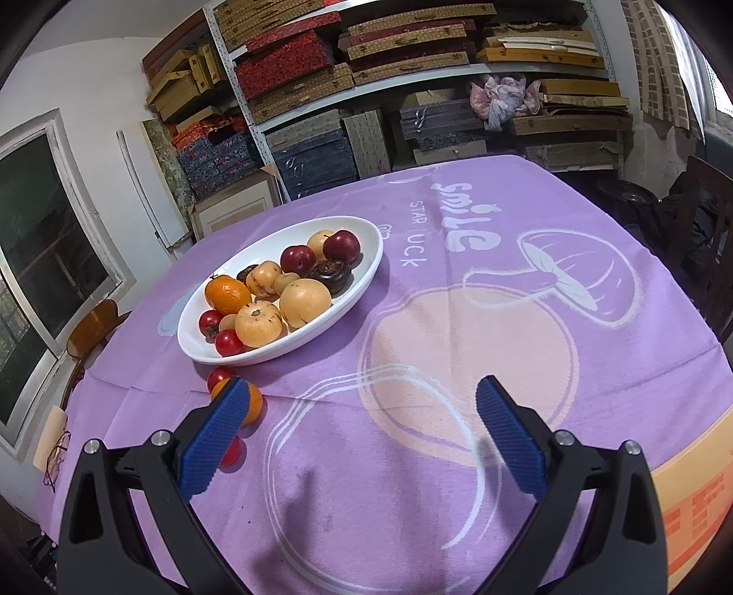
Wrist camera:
The camera depth at the purple bench at pixel x=458, y=348 is eight inches.
Relative to the camera, the surface at x=363, y=539 sits at a depth of four inches.
The 3D distance between the surface at x=363, y=539 and the surface at x=455, y=150 comes to fifty-three inches.
The real-world distance between the purple bench at pixel x=458, y=348 and the surface at x=331, y=185 is approximately fifty-two inches.
The distance from the camera to the surface at x=414, y=242 comes out to thirteen inches.
